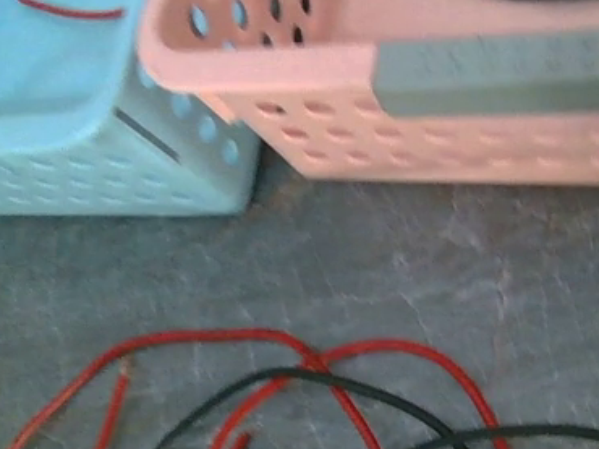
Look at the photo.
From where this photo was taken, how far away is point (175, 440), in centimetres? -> 21.6 cm
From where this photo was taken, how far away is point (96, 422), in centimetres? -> 23.2 cm
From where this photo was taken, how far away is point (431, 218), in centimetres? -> 20.6 cm
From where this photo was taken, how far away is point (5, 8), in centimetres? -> 33.9 cm
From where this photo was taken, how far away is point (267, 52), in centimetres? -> 14.7 cm
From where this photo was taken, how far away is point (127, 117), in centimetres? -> 16.9 cm
